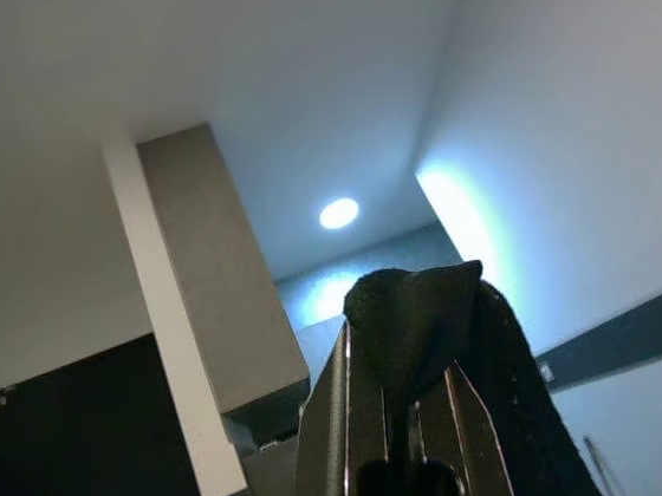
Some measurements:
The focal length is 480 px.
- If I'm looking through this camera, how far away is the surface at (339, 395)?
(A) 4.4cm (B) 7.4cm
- (B) 7.4cm
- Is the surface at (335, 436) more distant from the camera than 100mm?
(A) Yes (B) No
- (B) No
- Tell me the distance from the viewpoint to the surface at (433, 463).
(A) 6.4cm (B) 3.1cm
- (A) 6.4cm
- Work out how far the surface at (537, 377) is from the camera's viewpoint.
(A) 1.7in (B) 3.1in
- (B) 3.1in
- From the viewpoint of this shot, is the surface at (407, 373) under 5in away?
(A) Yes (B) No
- (A) Yes
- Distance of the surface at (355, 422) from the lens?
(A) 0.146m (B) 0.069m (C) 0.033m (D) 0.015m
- (B) 0.069m
